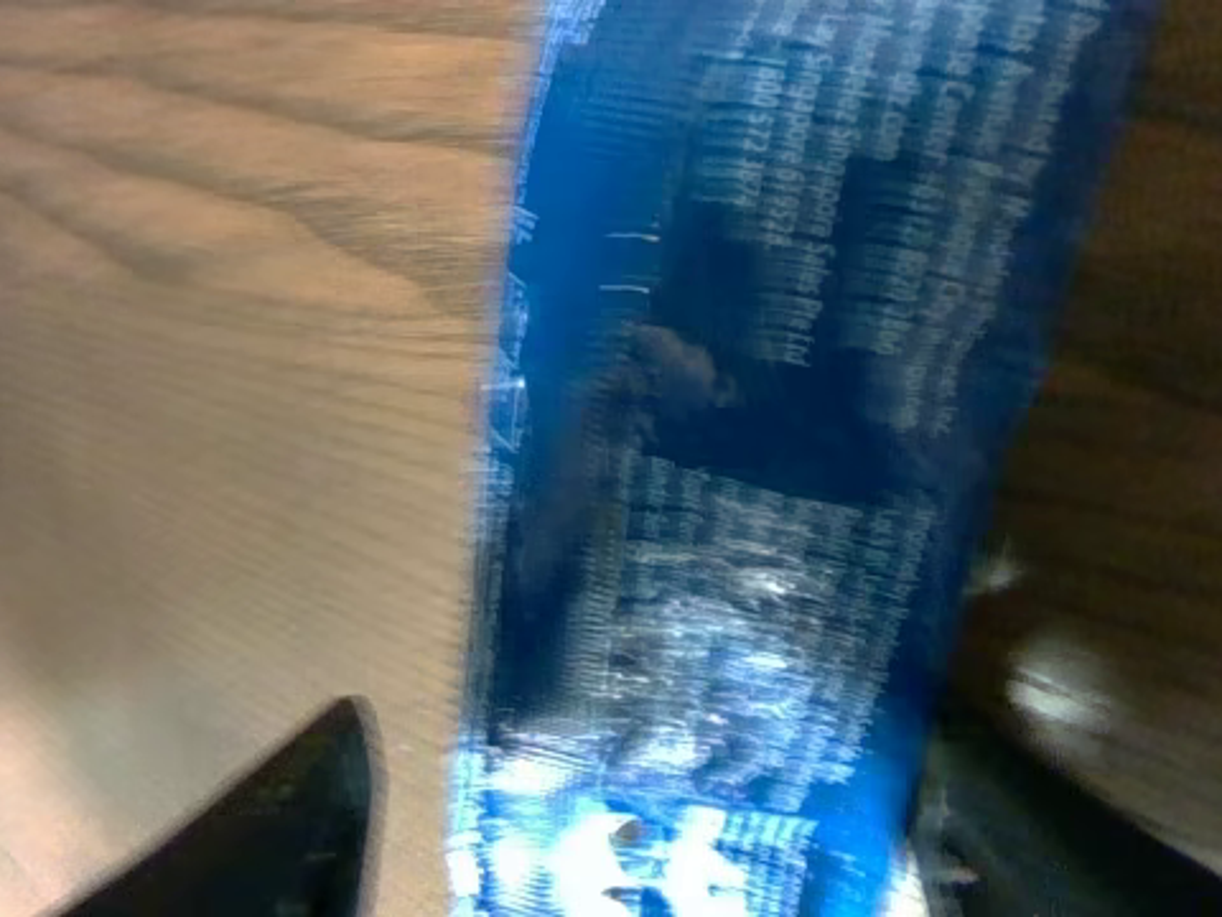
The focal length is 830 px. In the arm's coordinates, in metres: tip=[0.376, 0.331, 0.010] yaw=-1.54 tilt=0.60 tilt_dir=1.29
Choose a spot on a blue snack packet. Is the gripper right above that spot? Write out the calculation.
Blue snack packet: pixel (810, 164)
Where the gripper would land: (612, 758)
Gap right in the image ≈ 0.020 m
Gap up in the image ≈ 0.063 m
Image right, in the arm's axes = (cos(yaw), sin(yaw)) = (cos(-1.54), sin(-1.54)) = (0.031, -1.000)
Image up, in the arm's axes = (-sin(yaw), cos(yaw)) = (1.000, 0.031)
Move = gap right · image right + gap up · image up = 0.020 · (0.031, -1.000) + 0.063 · (1.000, 0.031) = (0.064, -0.018) m
Goal = tip + move = (0.376, 0.331) + (0.064, -0.018) = (0.440, 0.313) m
Distance to move = √(0.064² + (-0.018)²) = 0.066 m
Lined up (within 0.02 m)? 0.066 ≥ 0.02, so no
